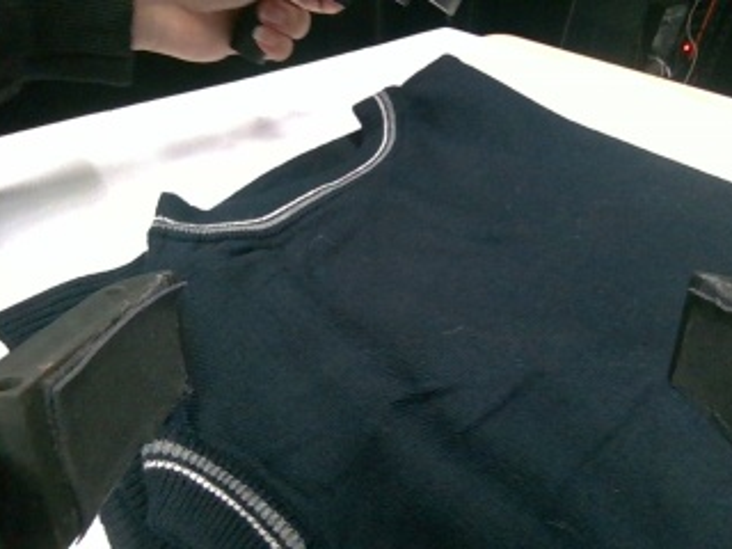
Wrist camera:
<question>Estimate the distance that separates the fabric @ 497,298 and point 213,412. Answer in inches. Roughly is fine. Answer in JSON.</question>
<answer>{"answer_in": 5}</answer>
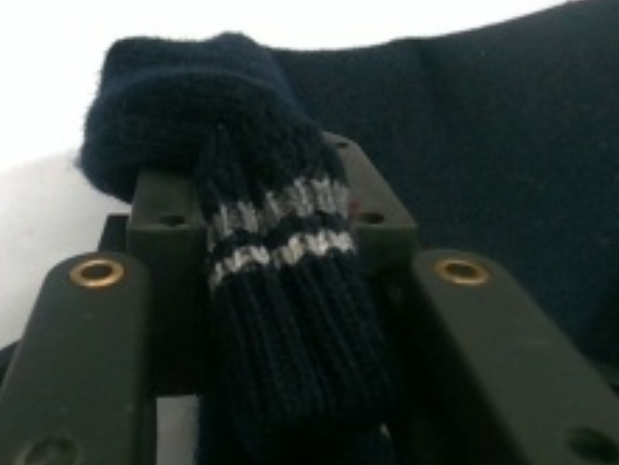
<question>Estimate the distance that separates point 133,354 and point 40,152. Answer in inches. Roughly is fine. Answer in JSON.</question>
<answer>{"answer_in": 4}</answer>
